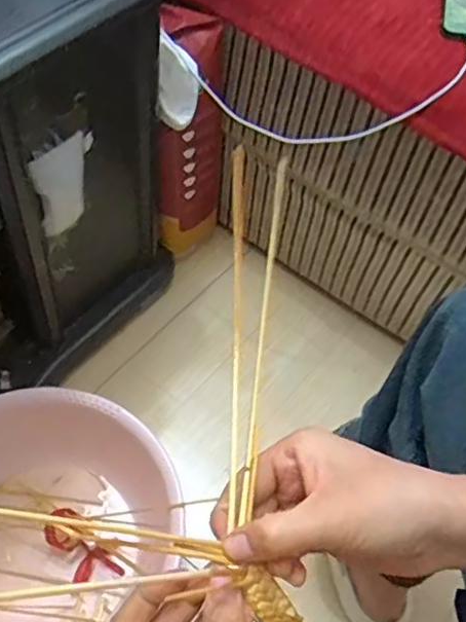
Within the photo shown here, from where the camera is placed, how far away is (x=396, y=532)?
31.3cm

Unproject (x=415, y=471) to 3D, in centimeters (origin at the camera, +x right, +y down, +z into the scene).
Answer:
(9.5, 8.6, 33.8)

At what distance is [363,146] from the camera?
0.858 meters

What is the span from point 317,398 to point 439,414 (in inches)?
19.09

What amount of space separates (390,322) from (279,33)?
1.571 feet

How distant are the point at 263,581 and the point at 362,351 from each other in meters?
0.782

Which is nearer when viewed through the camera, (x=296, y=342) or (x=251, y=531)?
(x=251, y=531)

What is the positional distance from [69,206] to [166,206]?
238mm

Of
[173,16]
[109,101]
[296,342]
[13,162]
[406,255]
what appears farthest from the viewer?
[296,342]

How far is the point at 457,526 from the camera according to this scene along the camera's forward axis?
0.318m

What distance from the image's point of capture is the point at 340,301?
1.107m

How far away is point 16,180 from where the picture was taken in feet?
2.212

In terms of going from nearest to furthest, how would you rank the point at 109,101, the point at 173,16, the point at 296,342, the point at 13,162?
1. the point at 13,162
2. the point at 109,101
3. the point at 173,16
4. the point at 296,342

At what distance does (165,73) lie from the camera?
79.5 cm

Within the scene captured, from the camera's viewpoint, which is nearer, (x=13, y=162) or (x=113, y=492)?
(x=13, y=162)

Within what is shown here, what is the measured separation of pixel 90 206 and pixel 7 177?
0.606 feet

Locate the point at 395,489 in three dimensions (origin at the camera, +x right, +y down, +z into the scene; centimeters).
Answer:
(8.2, 9.1, 32.2)

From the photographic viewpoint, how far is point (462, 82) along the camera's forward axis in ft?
2.545

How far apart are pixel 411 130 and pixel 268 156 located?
252 mm

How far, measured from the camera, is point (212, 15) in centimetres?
85.1

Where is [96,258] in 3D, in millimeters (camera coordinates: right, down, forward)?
(-201, -75, 912)

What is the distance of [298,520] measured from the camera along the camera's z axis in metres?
0.304

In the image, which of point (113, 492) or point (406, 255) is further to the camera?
point (406, 255)
